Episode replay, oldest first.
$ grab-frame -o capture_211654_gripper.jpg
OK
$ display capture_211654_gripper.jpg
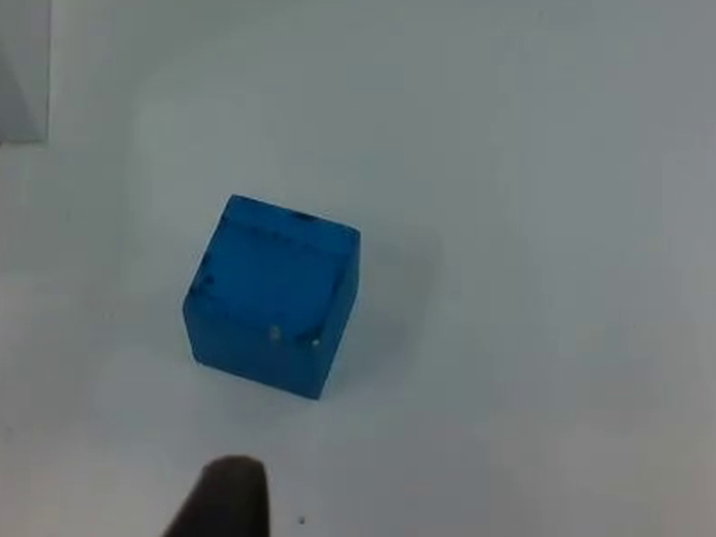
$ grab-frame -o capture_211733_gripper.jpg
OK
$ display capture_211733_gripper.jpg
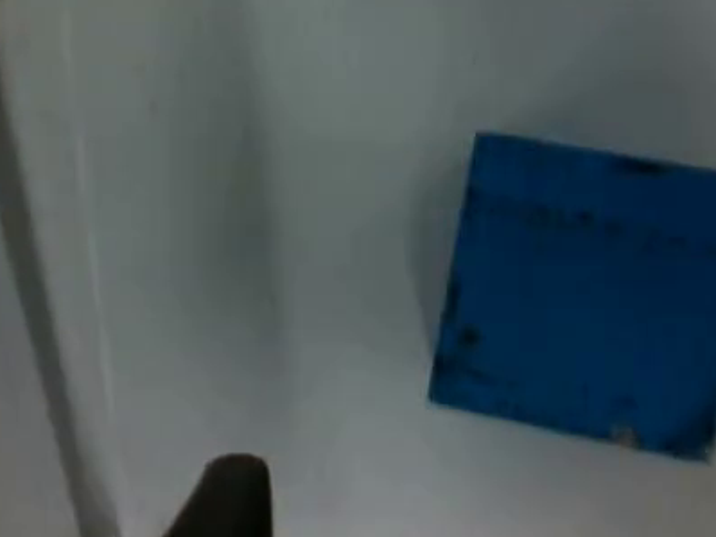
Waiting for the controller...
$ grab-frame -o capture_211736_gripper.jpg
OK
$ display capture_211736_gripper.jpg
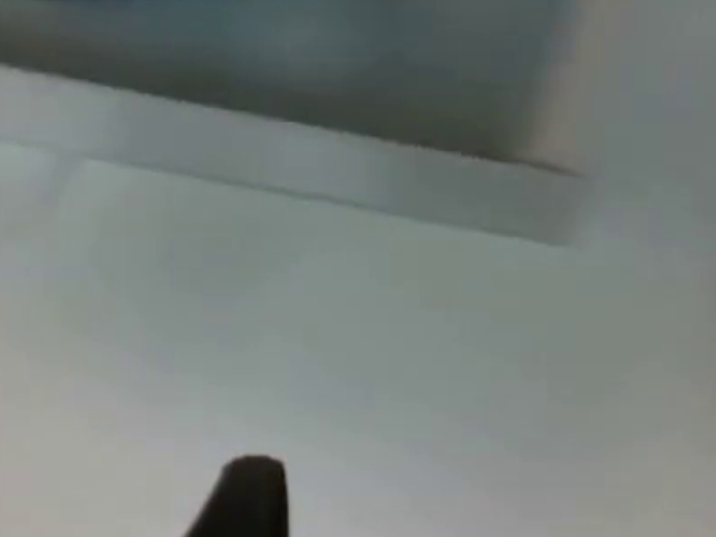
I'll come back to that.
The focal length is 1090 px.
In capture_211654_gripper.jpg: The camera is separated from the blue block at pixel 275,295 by 0.375 m.
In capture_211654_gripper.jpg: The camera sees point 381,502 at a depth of 0.392 m.
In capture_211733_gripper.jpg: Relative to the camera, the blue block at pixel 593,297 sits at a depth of 0.197 m.
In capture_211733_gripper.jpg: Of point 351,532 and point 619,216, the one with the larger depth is point 351,532.
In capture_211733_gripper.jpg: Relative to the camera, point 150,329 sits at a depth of 0.258 m.
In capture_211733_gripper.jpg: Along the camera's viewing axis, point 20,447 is 0.229 m out.
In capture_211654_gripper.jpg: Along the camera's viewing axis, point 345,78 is 0.487 m out.
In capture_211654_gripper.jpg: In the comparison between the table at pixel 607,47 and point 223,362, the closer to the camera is point 223,362.
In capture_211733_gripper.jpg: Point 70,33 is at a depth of 0.263 m.
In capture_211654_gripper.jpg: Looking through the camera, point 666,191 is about 0.459 m away.
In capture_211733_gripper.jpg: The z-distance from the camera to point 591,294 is 0.197 m.
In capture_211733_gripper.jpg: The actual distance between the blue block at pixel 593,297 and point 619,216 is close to 0.015 m.
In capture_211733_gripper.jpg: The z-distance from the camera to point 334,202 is 0.254 m.
